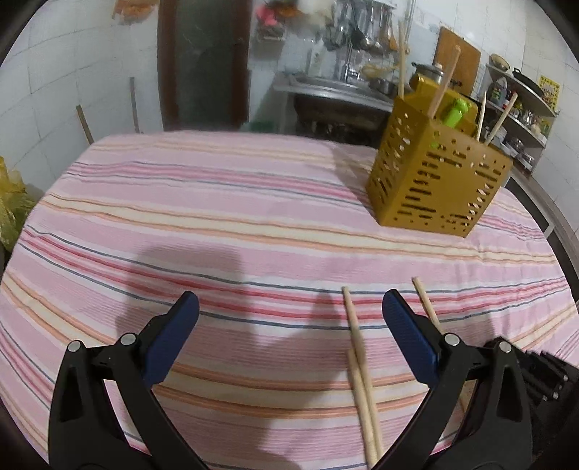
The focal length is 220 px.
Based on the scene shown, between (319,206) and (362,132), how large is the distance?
3.115 ft

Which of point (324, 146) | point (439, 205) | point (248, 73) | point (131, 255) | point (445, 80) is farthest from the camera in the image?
point (248, 73)

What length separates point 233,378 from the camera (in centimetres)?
11.4

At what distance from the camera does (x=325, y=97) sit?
76.9cm

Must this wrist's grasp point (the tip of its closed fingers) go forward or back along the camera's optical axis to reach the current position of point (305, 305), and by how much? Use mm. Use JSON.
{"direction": "forward", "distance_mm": 26}

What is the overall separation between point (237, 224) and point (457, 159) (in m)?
0.223

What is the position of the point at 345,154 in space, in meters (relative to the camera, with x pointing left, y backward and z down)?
(-0.087, -0.327, -0.119)

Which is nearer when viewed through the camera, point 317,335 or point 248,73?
point 317,335

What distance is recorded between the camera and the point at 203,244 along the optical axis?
0.592 feet

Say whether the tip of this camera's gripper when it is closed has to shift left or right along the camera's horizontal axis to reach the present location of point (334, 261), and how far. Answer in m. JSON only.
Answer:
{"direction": "right", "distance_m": 0.038}

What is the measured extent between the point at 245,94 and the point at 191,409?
155.0 centimetres

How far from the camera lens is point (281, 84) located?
75.4 centimetres

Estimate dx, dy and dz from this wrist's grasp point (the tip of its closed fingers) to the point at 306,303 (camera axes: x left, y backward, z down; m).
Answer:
(-0.013, -0.028, 0.019)

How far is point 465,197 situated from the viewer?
0.641 ft

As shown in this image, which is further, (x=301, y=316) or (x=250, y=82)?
(x=250, y=82)

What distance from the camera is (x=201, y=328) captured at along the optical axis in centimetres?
13.3

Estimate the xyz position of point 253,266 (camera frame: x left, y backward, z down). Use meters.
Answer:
(0.029, -0.174, 0.028)

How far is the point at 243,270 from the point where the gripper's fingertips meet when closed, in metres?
0.054

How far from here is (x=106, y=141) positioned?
297 mm

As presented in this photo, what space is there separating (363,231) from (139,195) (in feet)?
0.814

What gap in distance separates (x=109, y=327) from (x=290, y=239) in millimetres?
172

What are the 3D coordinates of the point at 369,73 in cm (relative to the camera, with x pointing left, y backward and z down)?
(-49.4, -106.8, -97.3)

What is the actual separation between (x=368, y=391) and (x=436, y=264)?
14.9 centimetres

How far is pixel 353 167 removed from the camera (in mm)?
303

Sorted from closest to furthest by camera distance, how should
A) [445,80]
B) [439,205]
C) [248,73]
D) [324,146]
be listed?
1. [445,80]
2. [439,205]
3. [324,146]
4. [248,73]

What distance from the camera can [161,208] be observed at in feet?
0.660

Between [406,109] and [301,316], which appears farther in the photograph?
[406,109]
